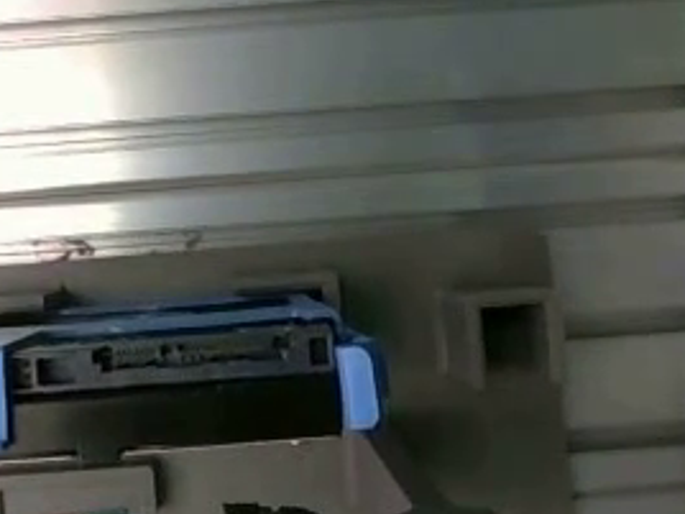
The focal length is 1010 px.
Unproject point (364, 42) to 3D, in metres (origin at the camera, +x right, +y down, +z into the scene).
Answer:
(0.007, -0.078, 0.365)

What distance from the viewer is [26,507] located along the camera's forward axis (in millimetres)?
342

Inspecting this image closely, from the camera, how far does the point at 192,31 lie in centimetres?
35.8

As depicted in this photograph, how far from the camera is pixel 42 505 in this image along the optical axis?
34.3 cm

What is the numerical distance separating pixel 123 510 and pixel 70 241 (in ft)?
0.31

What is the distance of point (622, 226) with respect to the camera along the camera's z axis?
376 mm

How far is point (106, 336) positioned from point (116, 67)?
0.541 feet

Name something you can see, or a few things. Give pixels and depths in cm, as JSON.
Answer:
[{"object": "disk", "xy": [106, 397], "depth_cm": 20.7}]

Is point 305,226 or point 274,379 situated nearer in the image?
point 274,379

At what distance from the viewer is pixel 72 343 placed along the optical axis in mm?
212

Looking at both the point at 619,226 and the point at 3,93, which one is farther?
the point at 619,226

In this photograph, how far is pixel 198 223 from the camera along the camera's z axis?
0.36 metres

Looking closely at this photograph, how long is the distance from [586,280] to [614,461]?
64 mm

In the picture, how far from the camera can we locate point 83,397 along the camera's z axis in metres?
0.21

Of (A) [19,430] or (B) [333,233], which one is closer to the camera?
(A) [19,430]

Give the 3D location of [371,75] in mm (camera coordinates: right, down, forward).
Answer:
(10, -66, 366)

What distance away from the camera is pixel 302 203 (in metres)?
0.36

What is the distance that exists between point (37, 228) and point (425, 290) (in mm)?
141
